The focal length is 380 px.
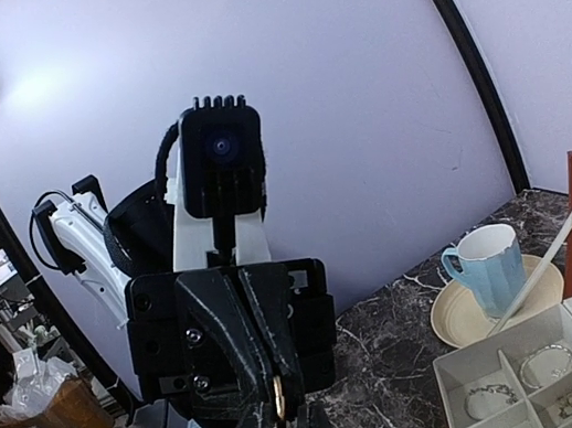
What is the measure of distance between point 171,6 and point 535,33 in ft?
2.124

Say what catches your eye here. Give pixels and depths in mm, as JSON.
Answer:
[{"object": "cream saucer", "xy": [448, 319], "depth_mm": 506}, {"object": "pale blue mug", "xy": [488, 265], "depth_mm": 409}]

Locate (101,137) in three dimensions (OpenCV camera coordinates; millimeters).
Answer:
(-334, -141, 622)

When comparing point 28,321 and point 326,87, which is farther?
point 28,321

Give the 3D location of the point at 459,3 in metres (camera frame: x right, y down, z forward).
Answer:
(0.360, -0.437, 0.647)

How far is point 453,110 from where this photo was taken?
0.724 m

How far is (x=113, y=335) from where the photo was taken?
0.691 metres

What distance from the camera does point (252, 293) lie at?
14.1 cm

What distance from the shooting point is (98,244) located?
354 millimetres

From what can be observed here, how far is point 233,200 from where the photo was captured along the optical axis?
16.8cm

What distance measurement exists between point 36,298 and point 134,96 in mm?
444

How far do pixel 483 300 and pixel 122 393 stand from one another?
28.53 inches

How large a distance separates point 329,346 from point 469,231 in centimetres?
69.8

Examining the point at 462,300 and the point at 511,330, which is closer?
the point at 511,330

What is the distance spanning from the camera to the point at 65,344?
751mm

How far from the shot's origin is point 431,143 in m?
0.728

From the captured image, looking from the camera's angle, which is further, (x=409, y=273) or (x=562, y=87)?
(x=409, y=273)

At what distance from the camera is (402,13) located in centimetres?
67.4
